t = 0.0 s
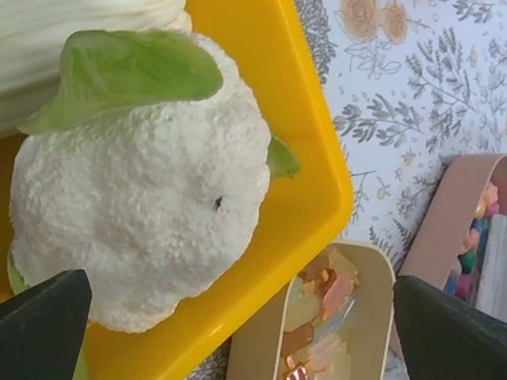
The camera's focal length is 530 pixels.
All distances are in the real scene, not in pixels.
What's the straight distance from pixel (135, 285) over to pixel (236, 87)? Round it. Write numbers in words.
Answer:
Eight centimetres
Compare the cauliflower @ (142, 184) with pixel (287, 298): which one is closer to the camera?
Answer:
The cauliflower @ (142, 184)
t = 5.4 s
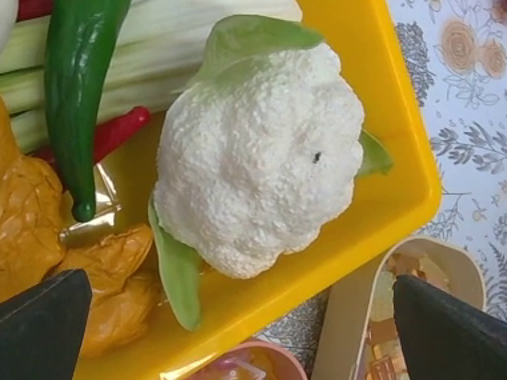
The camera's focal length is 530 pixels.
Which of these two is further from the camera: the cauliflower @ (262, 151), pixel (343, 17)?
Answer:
Pixel (343, 17)
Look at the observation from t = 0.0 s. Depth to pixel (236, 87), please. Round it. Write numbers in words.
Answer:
Twenty centimetres
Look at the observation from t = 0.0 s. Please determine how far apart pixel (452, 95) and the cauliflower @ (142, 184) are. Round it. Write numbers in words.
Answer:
Thirty-six centimetres
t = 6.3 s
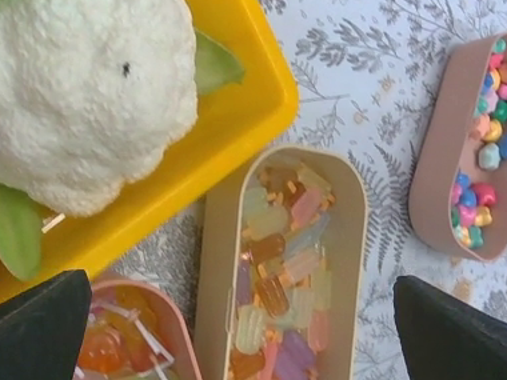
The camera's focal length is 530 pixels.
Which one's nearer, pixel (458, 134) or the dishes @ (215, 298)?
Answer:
The dishes @ (215, 298)
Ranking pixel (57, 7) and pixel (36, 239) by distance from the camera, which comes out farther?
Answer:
Pixel (36, 239)
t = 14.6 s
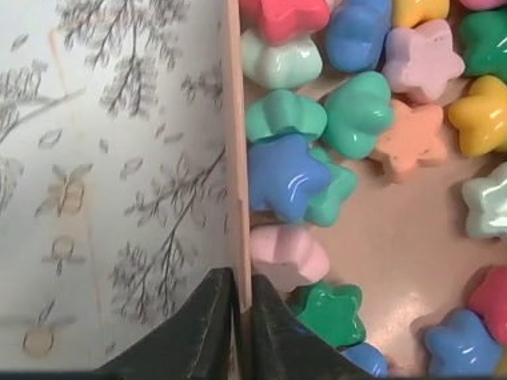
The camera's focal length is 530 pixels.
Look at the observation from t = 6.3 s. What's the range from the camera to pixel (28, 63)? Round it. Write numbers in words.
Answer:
Eighteen centimetres
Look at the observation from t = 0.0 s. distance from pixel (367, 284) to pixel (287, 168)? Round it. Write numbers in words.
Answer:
Twelve centimetres
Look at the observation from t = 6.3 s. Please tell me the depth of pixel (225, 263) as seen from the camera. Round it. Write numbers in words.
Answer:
Twenty-eight centimetres
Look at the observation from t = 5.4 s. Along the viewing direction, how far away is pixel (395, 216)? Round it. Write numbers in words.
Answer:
Twenty-eight centimetres
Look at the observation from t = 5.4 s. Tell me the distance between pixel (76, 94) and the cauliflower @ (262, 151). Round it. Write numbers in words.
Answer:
Eight centimetres
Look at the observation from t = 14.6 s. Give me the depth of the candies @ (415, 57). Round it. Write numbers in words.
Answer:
Fourteen centimetres
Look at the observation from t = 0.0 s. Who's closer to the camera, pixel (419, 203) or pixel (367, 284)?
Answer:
Pixel (367, 284)
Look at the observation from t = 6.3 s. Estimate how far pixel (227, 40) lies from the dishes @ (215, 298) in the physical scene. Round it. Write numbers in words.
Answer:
Fourteen centimetres
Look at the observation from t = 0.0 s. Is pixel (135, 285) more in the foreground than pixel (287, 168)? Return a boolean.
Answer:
True
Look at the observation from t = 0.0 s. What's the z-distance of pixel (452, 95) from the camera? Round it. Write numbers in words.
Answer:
Forty-five centimetres
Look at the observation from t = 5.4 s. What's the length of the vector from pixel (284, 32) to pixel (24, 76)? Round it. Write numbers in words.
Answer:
Eleven centimetres
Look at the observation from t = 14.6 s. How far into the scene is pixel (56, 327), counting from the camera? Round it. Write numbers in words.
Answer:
Fifteen centimetres
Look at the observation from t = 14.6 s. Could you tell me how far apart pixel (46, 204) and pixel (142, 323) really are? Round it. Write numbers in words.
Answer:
Four centimetres
